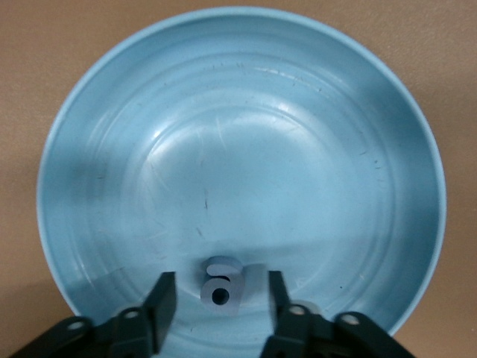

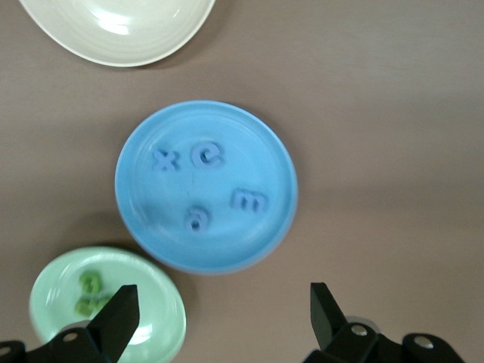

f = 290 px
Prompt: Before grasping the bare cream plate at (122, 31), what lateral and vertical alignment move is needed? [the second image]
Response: Left 11.2 cm; up 19.8 cm.

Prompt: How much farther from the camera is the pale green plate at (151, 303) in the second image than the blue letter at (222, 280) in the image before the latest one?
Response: 22.3 cm.

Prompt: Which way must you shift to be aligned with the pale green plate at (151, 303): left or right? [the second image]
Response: Left.

